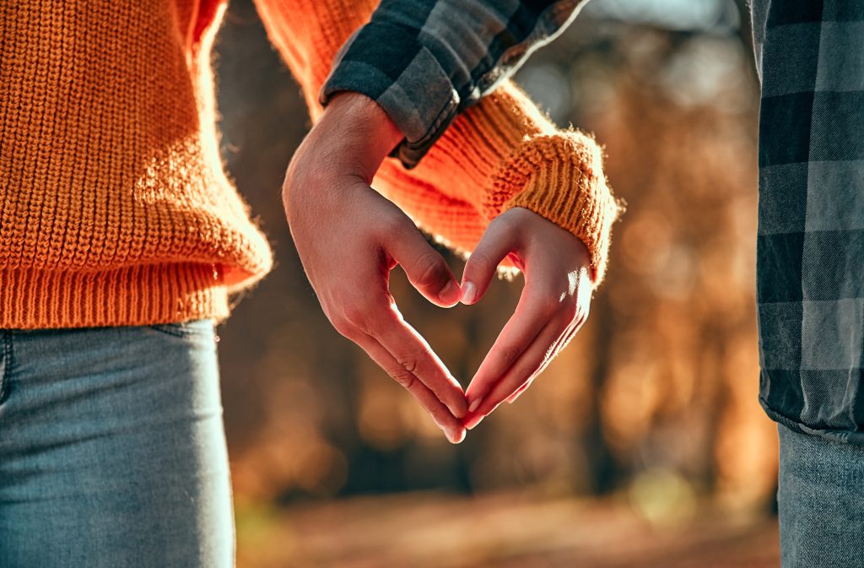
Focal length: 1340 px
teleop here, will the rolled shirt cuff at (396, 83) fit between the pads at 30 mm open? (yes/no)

no

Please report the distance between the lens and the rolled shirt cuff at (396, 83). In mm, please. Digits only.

708

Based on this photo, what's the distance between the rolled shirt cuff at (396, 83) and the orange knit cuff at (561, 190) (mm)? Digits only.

106

